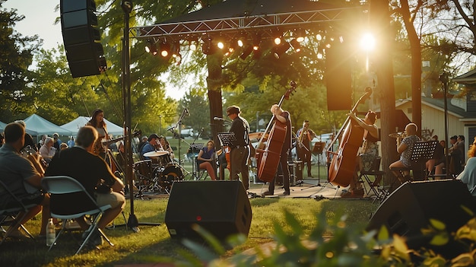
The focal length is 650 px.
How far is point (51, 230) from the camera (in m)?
7.613
